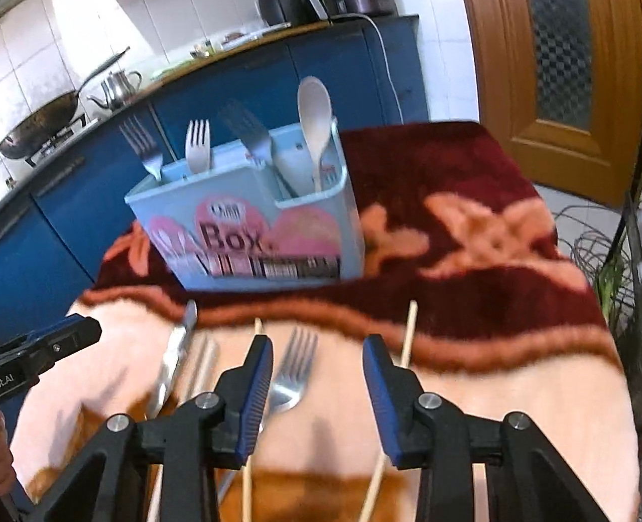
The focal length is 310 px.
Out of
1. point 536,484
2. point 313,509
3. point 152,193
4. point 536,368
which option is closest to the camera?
point 536,484

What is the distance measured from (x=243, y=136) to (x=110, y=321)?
0.246 meters

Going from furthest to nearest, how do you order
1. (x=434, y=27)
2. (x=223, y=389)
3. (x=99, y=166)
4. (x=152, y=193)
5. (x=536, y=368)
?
(x=434, y=27) → (x=99, y=166) → (x=152, y=193) → (x=536, y=368) → (x=223, y=389)

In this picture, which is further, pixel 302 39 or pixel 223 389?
pixel 302 39

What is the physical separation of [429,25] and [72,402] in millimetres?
1689

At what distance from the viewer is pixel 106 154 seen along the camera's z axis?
58.7cm

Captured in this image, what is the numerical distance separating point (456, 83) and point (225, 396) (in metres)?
1.586

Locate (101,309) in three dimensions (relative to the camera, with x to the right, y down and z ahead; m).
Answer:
(-0.269, 0.058, 0.304)

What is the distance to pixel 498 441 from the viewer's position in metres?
0.064

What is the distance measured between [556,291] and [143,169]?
84.2 cm

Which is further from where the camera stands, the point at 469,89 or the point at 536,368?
the point at 469,89

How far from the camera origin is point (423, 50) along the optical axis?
1179 mm

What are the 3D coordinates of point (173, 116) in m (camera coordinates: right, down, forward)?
(-0.381, -0.377, 0.670)

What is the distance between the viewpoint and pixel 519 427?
0.062 metres

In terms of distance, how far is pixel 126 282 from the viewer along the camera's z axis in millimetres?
337

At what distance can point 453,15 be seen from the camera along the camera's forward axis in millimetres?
946

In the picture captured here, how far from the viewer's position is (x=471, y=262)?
0.788 ft

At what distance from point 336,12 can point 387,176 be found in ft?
4.108

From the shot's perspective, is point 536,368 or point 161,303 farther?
point 161,303

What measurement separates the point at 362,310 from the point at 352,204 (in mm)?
83

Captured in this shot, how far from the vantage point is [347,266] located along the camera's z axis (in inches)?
9.49

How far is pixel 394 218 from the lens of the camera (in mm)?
284

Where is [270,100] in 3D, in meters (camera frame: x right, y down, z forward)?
(-0.153, -0.492, 0.842)
